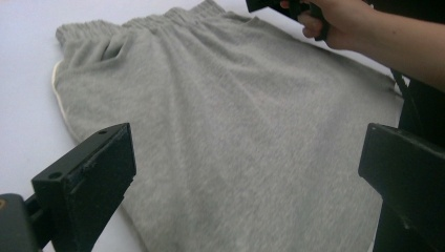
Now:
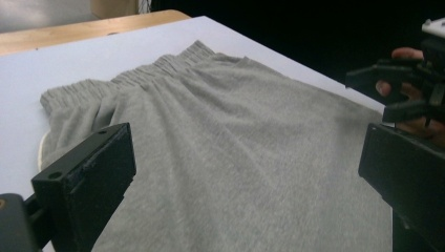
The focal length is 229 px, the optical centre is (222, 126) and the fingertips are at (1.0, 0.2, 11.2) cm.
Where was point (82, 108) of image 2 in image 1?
[93, 41]
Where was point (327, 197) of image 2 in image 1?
[325, 140]
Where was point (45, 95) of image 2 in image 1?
[60, 28]
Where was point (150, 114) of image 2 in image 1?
[157, 53]
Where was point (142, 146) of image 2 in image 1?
[146, 75]
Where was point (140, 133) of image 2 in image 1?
[145, 65]
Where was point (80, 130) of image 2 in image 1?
[90, 58]
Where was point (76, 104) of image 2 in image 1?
[87, 38]
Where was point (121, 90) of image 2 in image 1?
[130, 32]
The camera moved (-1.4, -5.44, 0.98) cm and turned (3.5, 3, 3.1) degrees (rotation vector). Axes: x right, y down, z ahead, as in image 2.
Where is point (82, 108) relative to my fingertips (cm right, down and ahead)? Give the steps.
Same point in image 1: (93, 41)
Lens distortion: small
With the camera's turn undone = (93, 41) rotated by (-3.5, -3, -3.1) degrees = (75, 62)
Disparity in y = 62 - 108 = -46 px
Pixels from centre = 62 - 126 = -64 px
Depth = (focal length * move down - pixels from centre * move ahead) / disparity = (229 * (-5.44) - (-64) * 0.98) / (-46) = (-1245.76 - (-62.72)) / (-46) = -1183.04 / (-46) = 25.7 cm
Right of the camera ≈ -16.0 cm
Down from the camera ≈ -2.0 cm
Offset = (right, down, depth) - fingertips = (-16.0, -2.0, 25.7) - (1.0, 0.2, 11.2) = (-17.0, -2.2, 14.5) cm
If I closed now, would that point be between the fingertips? no
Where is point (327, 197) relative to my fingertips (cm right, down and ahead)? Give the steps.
Same point in image 1: (325, 140)
Lens distortion: small
With the camera's turn undone = (325, 140) rotated by (-3.5, -3, -3.1) degrees = (312, 148)
Disparity in y = 148 - 197 = -49 px
Pixels from centre = 148 - 126 = 22 px
Depth = (focal length * move down - pixels from centre * move ahead) / disparity = (229 * (-5.44) - 22 * 0.98) / (-49) = (-1245.76 - 21.56) / (-49) = -1267.32 / (-49) = 25.9 cm
Right of the camera ≈ 12.0 cm
Down from the camera ≈ 8.2 cm
Offset = (right, down, depth) - fingertips = (12.0, 8.2, 25.9) - (1.0, 0.2, 11.2) = (11.0, 8.0, 14.7) cm
If I closed now, would that point be between the fingertips? no
